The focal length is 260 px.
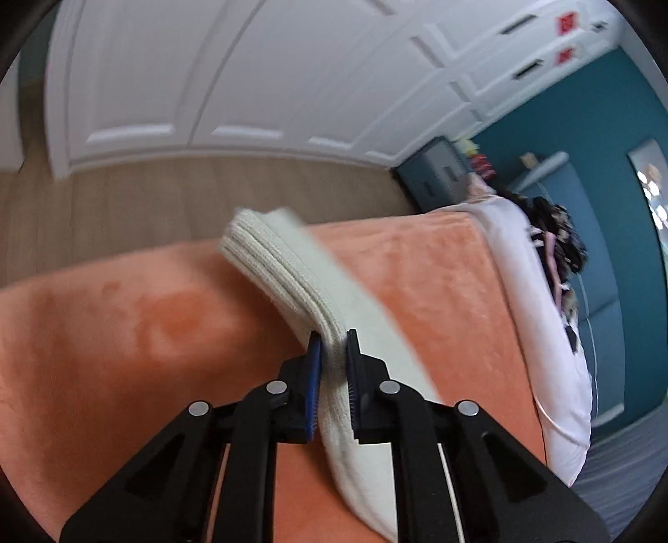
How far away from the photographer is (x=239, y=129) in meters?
0.695

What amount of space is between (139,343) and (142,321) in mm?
11

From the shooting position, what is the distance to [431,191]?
1369 mm

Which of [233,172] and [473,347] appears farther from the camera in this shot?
[233,172]

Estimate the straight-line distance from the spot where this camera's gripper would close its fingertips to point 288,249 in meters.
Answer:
0.052

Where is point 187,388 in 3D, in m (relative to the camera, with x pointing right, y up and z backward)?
(-0.073, -0.057, -0.103)

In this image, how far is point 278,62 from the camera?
0.491 metres

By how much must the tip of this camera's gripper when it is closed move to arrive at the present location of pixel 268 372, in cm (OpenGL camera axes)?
(-3.7, -2.2, -0.3)

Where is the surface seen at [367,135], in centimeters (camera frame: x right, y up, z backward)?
(14.8, 61.9, -104.1)

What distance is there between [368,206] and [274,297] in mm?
1162

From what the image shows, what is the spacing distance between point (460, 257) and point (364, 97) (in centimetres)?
71.5

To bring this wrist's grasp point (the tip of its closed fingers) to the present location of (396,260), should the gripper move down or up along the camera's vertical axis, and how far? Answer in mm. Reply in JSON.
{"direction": "up", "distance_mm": 47}

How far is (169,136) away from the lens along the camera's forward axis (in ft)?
1.830

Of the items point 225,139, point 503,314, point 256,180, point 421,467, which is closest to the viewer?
point 421,467

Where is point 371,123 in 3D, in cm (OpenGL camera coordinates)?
(15.7, 63.1, -95.5)

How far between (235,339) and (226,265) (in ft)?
0.149

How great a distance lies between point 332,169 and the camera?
1142mm

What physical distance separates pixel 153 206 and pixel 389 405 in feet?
2.432

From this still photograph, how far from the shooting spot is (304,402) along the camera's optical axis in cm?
7.3

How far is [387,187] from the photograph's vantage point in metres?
1.416

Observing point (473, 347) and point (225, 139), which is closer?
point (473, 347)

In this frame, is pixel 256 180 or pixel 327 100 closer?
pixel 327 100

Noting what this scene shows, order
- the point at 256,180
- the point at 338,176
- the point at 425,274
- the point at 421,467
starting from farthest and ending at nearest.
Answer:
the point at 338,176 → the point at 256,180 → the point at 425,274 → the point at 421,467

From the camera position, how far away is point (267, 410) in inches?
2.53

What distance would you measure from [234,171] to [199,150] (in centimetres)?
14.6

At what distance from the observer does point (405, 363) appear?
190mm

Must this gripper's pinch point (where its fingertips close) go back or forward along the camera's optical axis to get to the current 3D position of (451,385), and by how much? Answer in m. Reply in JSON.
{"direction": "forward", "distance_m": 0.118}
